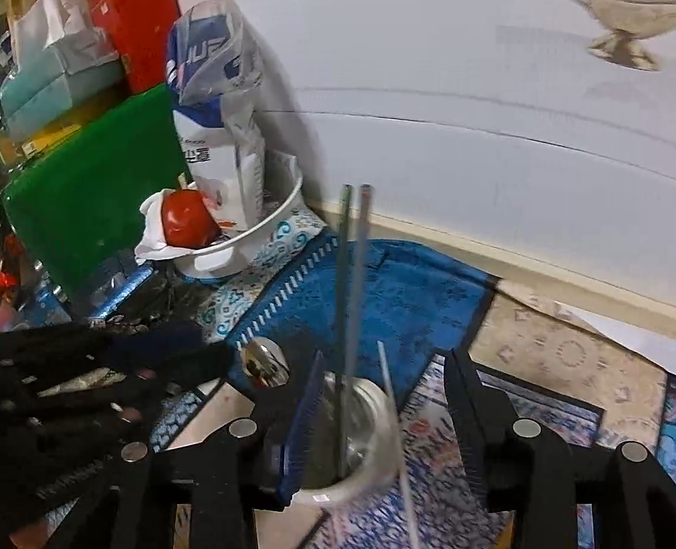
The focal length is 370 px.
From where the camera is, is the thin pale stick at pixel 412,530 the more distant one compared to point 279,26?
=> No
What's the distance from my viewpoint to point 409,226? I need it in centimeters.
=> 41.8 cm
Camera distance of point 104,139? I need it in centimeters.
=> 38.3 cm
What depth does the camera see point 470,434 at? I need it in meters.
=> 0.083 m
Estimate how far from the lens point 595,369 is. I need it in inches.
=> 11.0 in
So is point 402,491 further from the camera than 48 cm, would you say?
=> No
